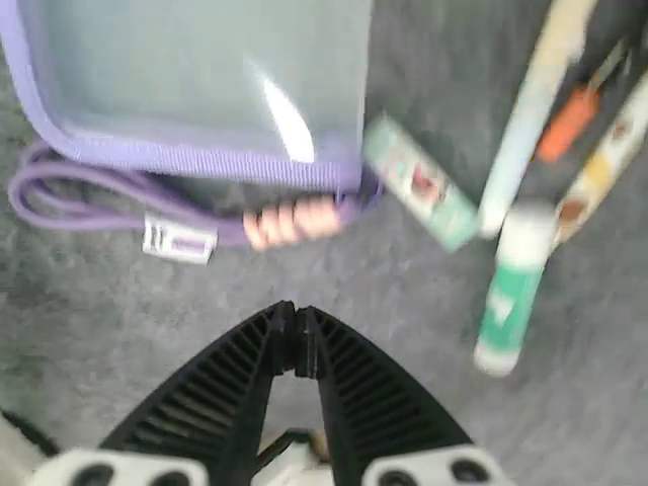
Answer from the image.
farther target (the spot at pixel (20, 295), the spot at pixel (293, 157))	The spot at pixel (20, 295)
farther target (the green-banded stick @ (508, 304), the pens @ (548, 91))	The green-banded stick
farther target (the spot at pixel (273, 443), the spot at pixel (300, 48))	The spot at pixel (273, 443)
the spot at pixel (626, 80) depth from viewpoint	6.9 inches
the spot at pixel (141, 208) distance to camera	7.8 inches
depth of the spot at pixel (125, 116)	7.2 inches
